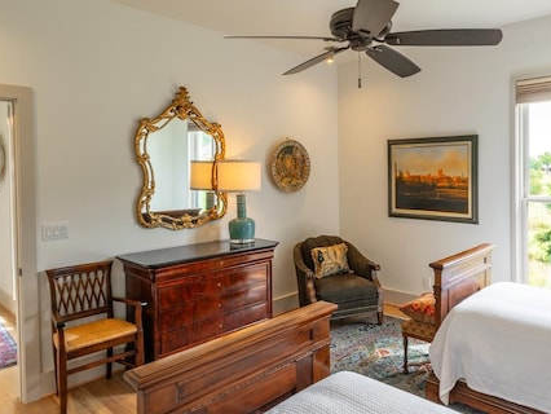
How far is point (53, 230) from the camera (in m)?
3.10
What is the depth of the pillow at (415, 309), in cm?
323.2
